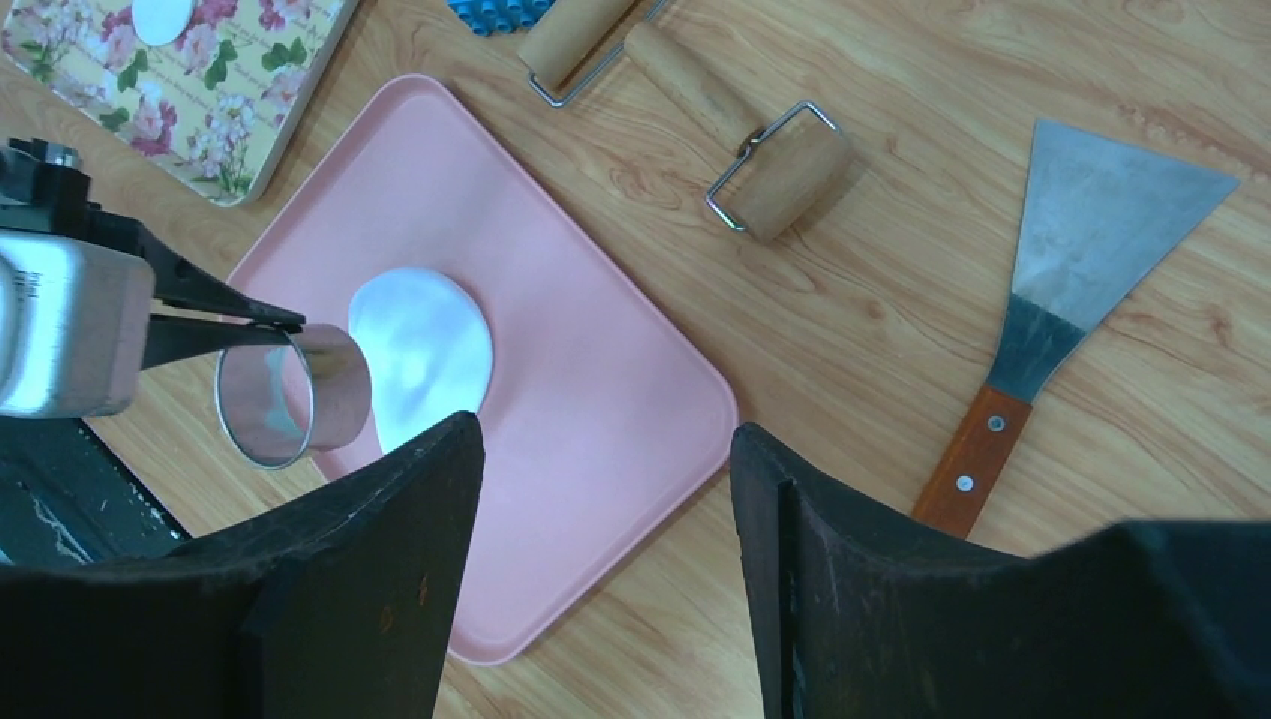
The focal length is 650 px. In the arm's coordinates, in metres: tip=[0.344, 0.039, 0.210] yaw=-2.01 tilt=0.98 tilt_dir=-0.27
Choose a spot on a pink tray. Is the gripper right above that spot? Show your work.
Pink tray: at (606, 415)
Where the gripper would land: (714, 420)
Gap right in the image ≈ -0.059 m
Gap up in the image ≈ 0.002 m
Image right, in the arm's axes = (cos(yaw), sin(yaw)) = (cos(-2.01), sin(-2.01)) = (-0.425, -0.905)
Image up, in the arm's axes = (-sin(yaw), cos(yaw)) = (0.905, -0.425)
Move = gap right × image right + gap up × image up = -0.059 × (-0.425, -0.905) + 0.002 × (0.905, -0.425) = (0.027, 0.053) m
Target = tip + move = (0.344, 0.039) + (0.027, 0.053) = (0.371, 0.092) m
Distance to move = √(0.027² + 0.053²) = 0.059 m
Lined up (within 0.02 m)? 0.059 ≥ 0.02, so no
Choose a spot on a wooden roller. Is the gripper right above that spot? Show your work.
Wooden roller: at (571, 41)
Where the gripper would land: (714, 420)
Gap right in the image ≈ -0.071 m
Gap up in the image ≈ 0.204 m
Image right, in the arm's axes = (cos(yaw), sin(yaw)) = (cos(-2.01), sin(-2.01)) = (-0.425, -0.905)
Image up, in the arm's axes = (-sin(yaw), cos(yaw)) = (0.905, -0.425)
Move = gap right × image right + gap up × image up = -0.071 × (-0.425, -0.905) + 0.204 × (0.905, -0.425) = (0.215, -0.022) m
Target = tip + move = (0.344, 0.039) + (0.215, -0.022) = (0.559, 0.017) m
Distance to move = √(0.215² + (-0.022)²) = 0.216 m
Lined up (within 0.02 m)? 0.216 ≥ 0.02, so no
